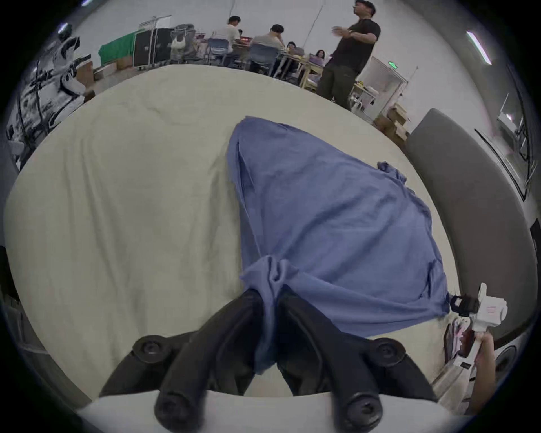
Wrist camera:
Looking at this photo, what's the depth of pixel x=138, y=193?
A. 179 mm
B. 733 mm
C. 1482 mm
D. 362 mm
A
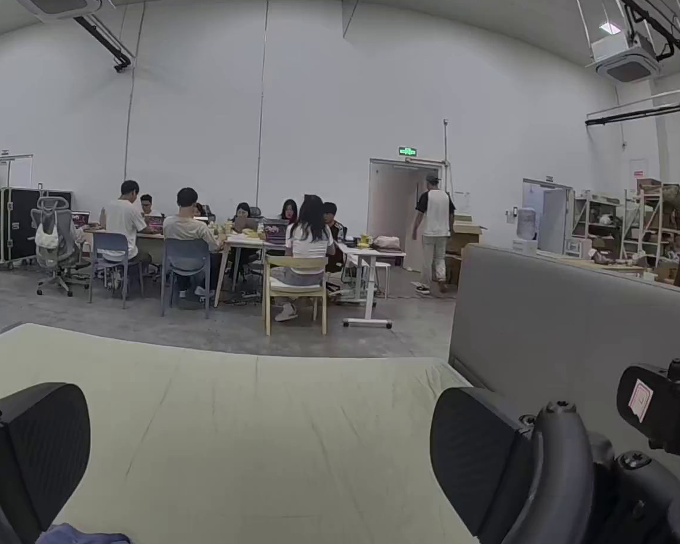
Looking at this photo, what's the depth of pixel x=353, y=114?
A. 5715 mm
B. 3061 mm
A
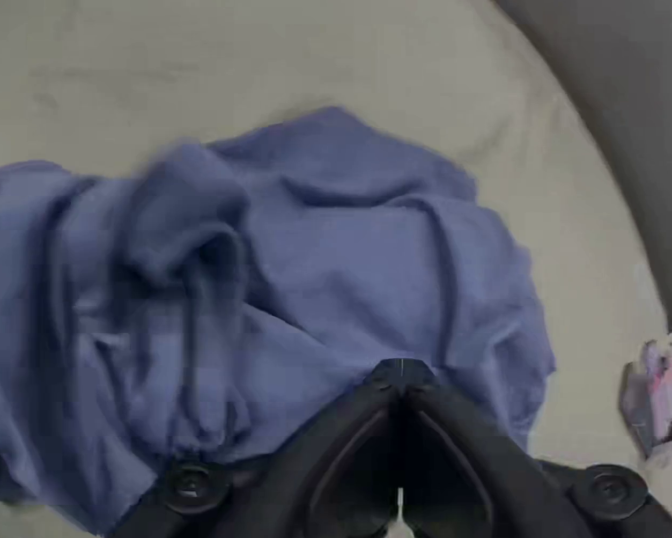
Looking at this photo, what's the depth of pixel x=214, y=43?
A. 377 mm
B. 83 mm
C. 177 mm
C
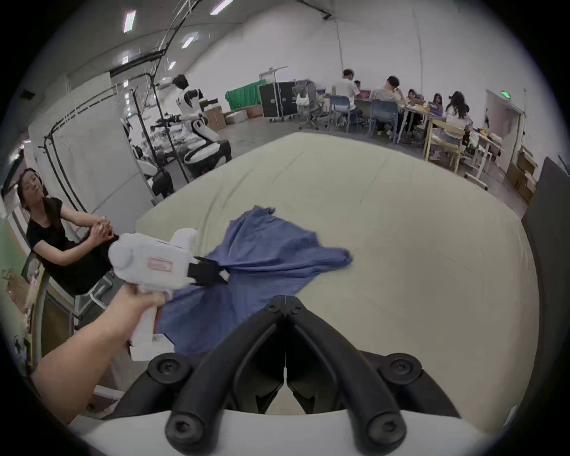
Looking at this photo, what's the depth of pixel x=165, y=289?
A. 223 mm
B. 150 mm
A
